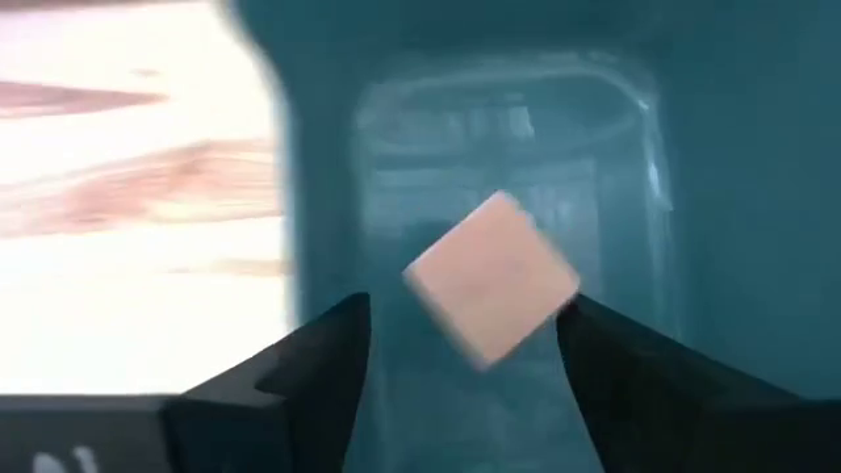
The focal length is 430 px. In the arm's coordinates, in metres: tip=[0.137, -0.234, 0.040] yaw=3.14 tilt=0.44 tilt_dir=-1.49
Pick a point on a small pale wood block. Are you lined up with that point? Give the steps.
Small pale wood block: pixel (492, 277)
Going straight down, the gripper lands at: (466, 312)
Offset right in the picture ≈ 0.005 m
Offset up in the picture ≈ 0.008 m
Picture right, in the arm's axes = (cos(yaw), sin(yaw)) = (cos(3.14), sin(3.14)) = (-1.000, 0.002)
Picture up, in the arm's axes = (-sin(yaw), cos(yaw)) = (-0.002, -1.000)
Move = offset right · picture right + offset up · picture up = 0.005 · (-1.000, 0.002) + 0.008 · (-0.002, -1.000) = (-0.005, -0.008) m
Target = tip + move = (0.137, -0.234) + (-0.005, -0.008) = (0.132, -0.242) m
Length of the move = √((-0.005)² + (-0.008)²) = 0.009 m
Lined up (within 0.02 m)? 0.009 < 0.02, so yes
